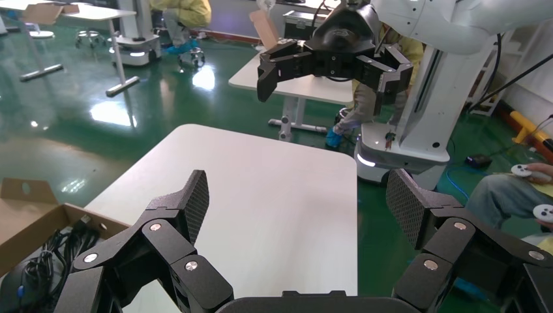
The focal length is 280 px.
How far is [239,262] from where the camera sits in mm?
529

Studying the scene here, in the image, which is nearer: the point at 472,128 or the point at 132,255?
the point at 132,255

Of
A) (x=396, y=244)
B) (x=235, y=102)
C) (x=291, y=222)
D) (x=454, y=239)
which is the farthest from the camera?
(x=235, y=102)

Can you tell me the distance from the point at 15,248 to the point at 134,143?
189.7 cm

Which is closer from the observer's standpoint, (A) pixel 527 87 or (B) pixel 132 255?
(B) pixel 132 255

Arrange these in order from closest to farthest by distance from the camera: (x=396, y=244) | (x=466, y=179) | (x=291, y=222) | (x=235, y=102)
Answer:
(x=291, y=222)
(x=396, y=244)
(x=466, y=179)
(x=235, y=102)

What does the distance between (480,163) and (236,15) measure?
4.234 metres

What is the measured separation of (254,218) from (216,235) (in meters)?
0.092

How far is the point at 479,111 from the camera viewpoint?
3571 millimetres

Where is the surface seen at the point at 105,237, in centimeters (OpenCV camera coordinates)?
(-33.1, 14.9, 54.3)

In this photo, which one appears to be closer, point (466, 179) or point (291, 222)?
point (291, 222)

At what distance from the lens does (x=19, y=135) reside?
2189mm

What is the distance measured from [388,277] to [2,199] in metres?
1.586

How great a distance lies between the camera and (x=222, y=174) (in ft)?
2.460

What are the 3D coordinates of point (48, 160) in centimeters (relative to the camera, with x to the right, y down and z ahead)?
(-160.1, 0.1, 196.8)

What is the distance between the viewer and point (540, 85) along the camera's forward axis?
9.903ft

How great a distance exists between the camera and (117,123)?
8.069 feet

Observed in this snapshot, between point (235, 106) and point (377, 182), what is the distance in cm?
162.5

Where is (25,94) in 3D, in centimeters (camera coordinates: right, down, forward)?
(-249.3, -64.6, 278.8)

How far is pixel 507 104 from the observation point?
348.3 centimetres

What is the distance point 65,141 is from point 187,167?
2.002m

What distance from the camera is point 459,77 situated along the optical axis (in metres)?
1.605

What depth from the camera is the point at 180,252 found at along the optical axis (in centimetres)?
9.2
